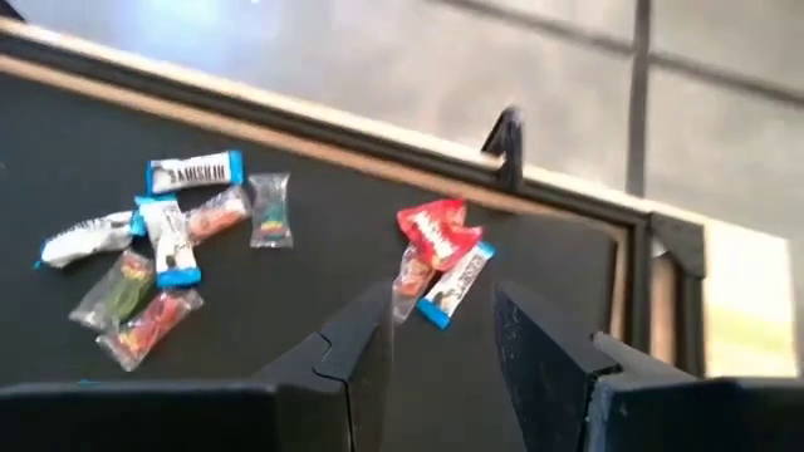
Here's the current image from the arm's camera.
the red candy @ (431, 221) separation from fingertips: 30.0 centimeters.
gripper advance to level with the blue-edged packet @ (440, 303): 23.4 centimeters.
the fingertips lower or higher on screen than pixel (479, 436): Higher.
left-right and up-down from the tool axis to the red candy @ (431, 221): 1.1 centimeters right, 8.3 centimeters down.
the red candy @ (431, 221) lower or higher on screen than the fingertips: Higher.
